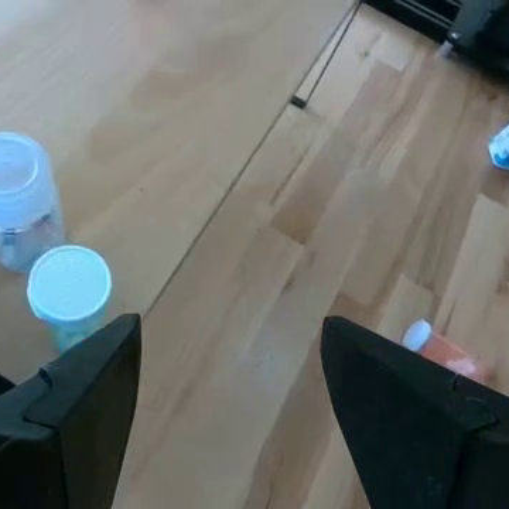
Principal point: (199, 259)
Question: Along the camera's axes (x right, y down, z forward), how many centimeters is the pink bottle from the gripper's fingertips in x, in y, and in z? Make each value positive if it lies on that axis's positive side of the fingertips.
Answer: (17.4, 4.7, 26.4)

